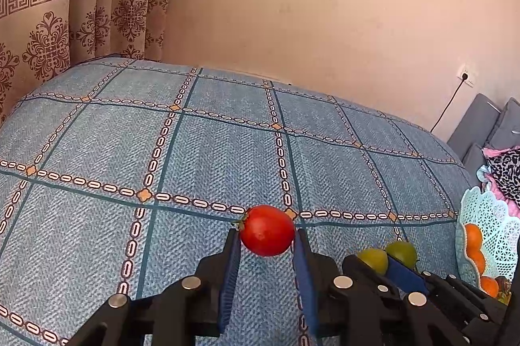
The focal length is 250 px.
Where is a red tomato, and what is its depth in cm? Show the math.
Pixel: (266, 230)
Edges: (244, 216), (289, 246)
Size in the image = sqrt((289 - 244)**2 + (246 - 216)**2) = 54 px
Real size ~ 2.6 cm
Distance = focal length * real size / size in the image = 250 * 2.6 / 54 = 12.0 cm
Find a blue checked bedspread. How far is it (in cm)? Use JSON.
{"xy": [122, 172], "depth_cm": 19.1}
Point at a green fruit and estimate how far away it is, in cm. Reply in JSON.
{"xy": [375, 258], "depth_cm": 17.5}
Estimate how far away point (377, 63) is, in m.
0.977
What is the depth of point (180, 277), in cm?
15.0
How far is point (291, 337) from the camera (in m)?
0.142
